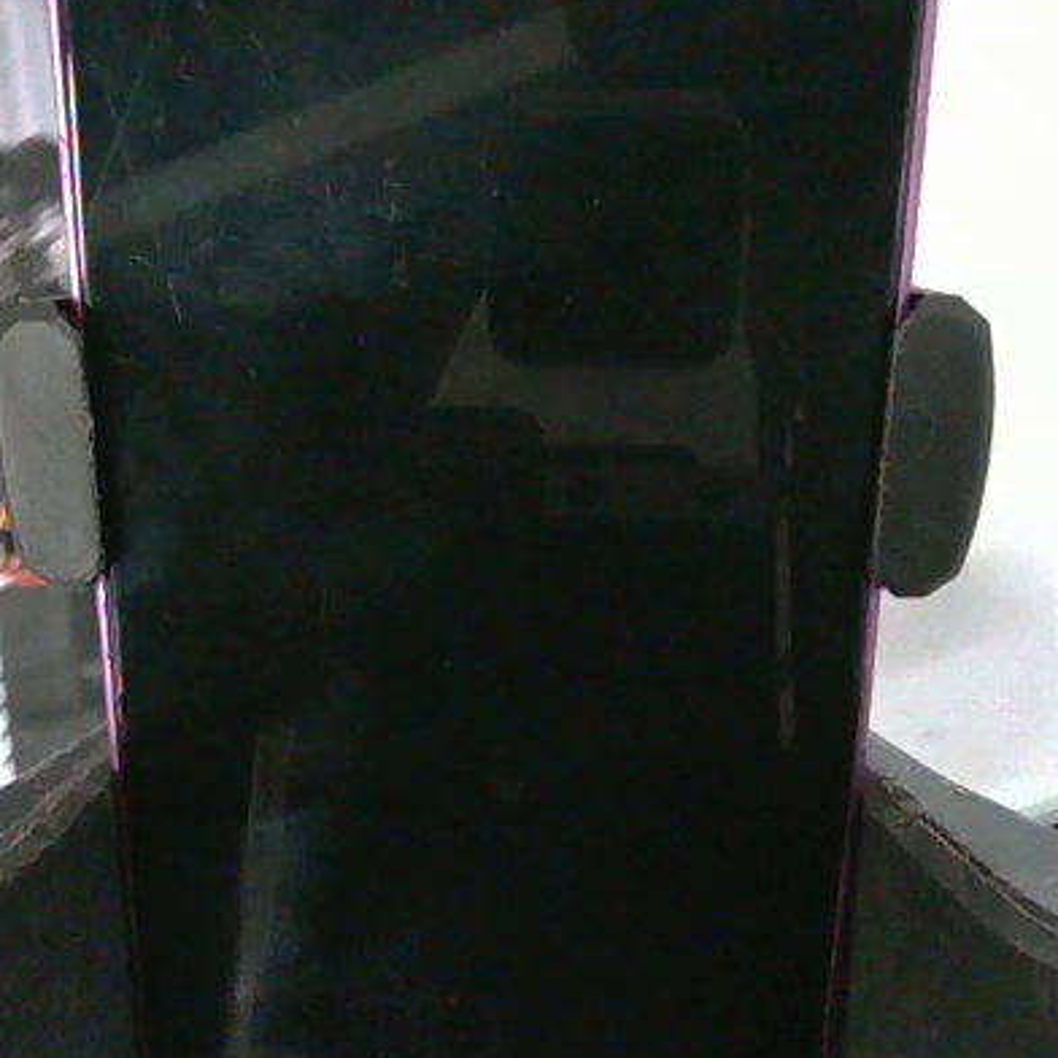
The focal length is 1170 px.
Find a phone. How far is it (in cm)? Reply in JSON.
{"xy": [495, 163], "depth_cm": 9.4}
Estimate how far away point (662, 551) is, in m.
0.100
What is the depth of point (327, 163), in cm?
9.4
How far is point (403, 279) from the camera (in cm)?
9.6
